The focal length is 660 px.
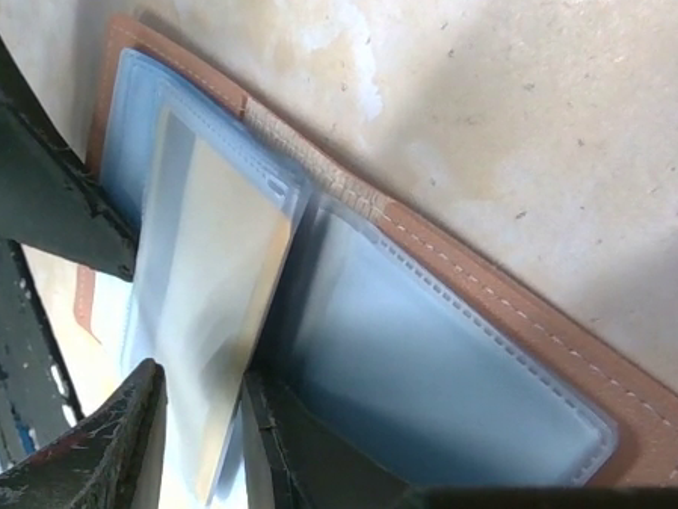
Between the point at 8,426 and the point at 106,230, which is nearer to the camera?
the point at 106,230

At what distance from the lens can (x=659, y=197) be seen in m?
0.088

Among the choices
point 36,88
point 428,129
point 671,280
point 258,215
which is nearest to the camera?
point 671,280

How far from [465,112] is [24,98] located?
0.121m

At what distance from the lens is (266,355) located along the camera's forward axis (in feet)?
0.484

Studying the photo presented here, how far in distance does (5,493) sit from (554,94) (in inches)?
3.45

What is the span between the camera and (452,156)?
0.355 feet

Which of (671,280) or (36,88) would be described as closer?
(671,280)

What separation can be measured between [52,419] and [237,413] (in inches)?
6.10

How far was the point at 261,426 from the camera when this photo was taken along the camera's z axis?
10.4 cm

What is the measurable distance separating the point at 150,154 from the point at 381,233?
0.071 meters

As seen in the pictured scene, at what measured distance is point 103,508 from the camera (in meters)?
0.071

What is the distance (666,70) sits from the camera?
0.086 m

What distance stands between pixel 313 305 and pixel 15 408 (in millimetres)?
228

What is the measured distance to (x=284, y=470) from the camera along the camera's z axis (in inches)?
3.34

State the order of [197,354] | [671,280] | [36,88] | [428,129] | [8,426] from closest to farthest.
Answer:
[671,280] < [428,129] < [197,354] < [36,88] < [8,426]

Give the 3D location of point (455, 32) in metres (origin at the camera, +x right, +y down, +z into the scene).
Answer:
(0.017, -0.034, 0.105)

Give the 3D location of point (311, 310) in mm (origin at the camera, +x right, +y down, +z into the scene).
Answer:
(-6, 12, 135)

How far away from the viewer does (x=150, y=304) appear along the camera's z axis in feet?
0.547

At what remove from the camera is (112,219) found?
0.548ft

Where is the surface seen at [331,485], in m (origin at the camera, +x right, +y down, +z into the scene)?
(-0.001, 0.028, 0.078)

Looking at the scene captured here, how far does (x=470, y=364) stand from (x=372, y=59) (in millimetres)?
54

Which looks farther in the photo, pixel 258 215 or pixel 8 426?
pixel 8 426
